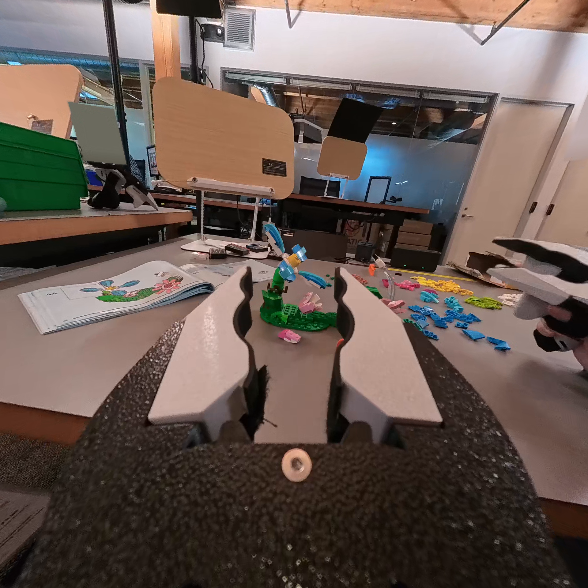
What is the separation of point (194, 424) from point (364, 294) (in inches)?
3.15

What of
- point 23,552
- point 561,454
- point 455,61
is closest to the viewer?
point 561,454

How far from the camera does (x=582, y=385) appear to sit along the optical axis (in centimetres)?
26.4

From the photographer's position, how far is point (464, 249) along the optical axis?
4025 mm

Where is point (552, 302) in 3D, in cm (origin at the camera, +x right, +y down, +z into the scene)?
(25.1, 0.8, 24.0)

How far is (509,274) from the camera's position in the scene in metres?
0.253

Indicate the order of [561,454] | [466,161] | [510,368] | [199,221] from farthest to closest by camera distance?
[466,161]
[199,221]
[510,368]
[561,454]

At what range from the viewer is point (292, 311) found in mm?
319

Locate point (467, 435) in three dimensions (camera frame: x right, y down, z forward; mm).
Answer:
(41, 34, 58)

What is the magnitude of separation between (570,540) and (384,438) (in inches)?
8.23

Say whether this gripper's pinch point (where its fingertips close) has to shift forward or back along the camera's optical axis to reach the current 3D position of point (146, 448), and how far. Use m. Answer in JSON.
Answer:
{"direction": "back", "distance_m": 0.096}

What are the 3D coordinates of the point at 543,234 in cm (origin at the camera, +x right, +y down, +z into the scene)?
(385.4, -92.4, 380.7)

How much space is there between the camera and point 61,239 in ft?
1.407

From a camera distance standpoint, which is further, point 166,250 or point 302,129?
point 302,129

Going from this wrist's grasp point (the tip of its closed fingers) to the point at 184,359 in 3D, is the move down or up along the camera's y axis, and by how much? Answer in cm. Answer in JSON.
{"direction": "down", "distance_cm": 3.6}

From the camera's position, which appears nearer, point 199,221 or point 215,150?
point 215,150

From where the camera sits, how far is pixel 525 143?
3441 mm

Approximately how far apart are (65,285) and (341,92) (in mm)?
4429

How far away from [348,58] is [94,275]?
4.295 meters

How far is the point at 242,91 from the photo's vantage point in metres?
3.667

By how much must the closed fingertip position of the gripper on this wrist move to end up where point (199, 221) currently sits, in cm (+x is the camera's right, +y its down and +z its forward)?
(-33.3, -24.1, 71.6)

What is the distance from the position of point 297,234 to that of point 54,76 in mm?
751

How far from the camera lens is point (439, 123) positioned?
3507mm

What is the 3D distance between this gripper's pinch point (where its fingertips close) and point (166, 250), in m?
0.550

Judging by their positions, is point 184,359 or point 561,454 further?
point 561,454

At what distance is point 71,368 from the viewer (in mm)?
204

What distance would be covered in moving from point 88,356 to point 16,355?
2.14 inches
